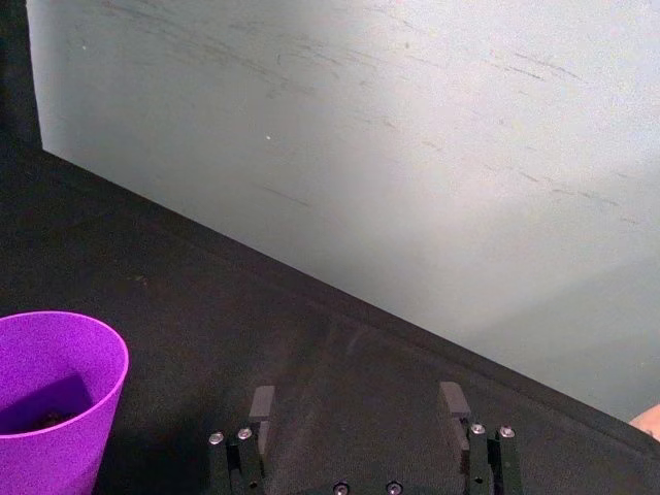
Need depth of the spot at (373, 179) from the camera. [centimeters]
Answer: about 67.9 cm
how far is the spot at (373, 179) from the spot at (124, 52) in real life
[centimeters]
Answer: about 52.0 cm
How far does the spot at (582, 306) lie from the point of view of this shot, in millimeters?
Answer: about 644 mm
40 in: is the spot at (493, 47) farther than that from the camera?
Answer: no
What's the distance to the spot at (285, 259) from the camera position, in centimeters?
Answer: about 78.8 cm
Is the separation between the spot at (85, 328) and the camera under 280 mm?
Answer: yes
